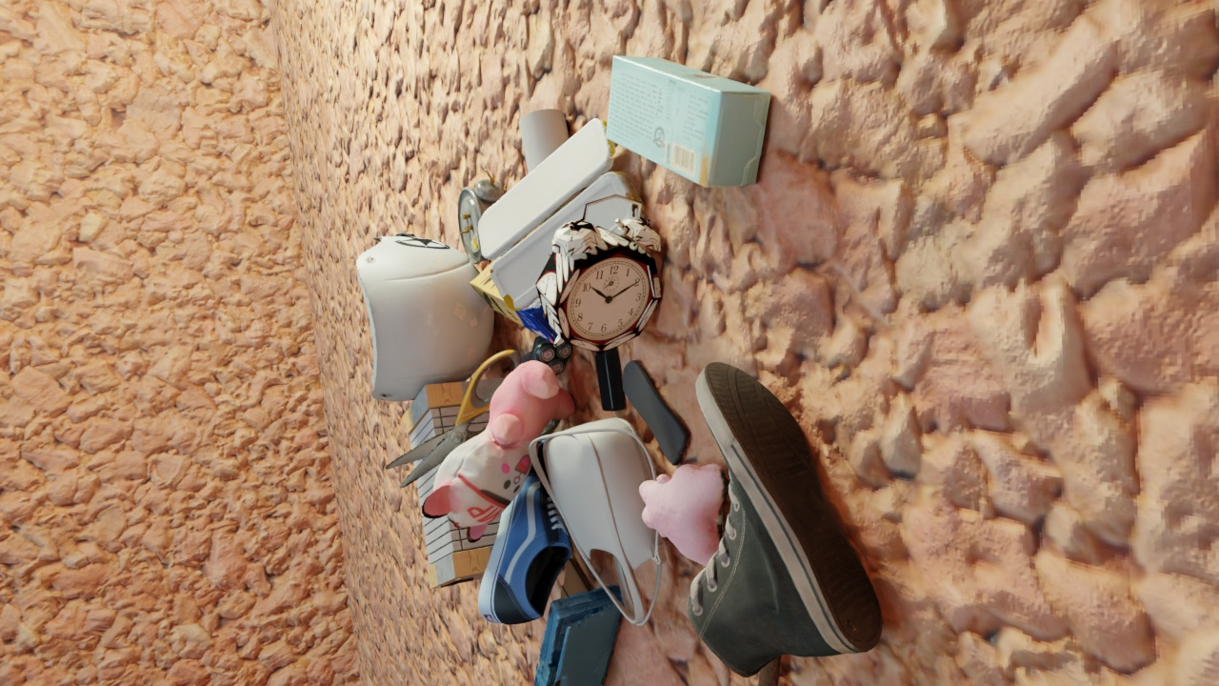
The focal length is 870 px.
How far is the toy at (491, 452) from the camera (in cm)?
100.1
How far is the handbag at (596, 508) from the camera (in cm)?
92.2
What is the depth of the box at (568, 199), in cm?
91.7
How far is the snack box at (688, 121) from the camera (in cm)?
73.1
